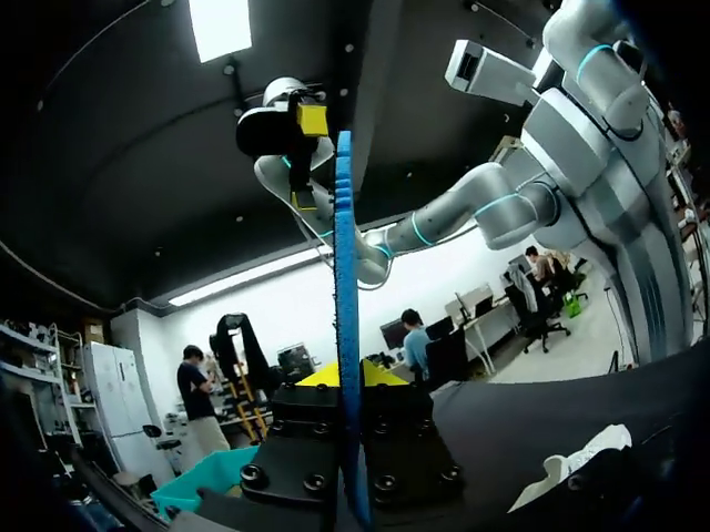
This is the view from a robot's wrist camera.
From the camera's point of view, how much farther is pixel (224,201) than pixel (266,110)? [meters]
2.34 metres.

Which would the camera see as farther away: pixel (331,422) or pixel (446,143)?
Pixel (446,143) is farther.

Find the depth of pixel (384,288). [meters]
Somewhere near 3.43 metres.

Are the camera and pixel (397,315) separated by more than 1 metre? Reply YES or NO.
YES

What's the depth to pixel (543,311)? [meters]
About 2.05 metres.

